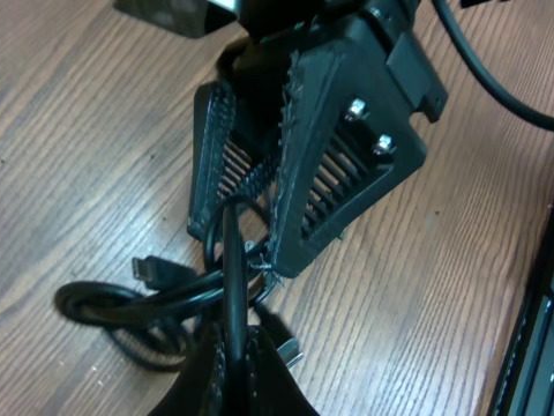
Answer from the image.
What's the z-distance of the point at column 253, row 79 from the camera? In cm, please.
17.2 centimetres
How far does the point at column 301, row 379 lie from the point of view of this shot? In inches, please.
11.5 inches
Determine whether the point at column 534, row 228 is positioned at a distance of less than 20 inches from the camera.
yes
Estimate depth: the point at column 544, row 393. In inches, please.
12.7 inches
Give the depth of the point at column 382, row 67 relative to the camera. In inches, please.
5.3 inches
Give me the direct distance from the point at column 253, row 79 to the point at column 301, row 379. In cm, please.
22.7 centimetres
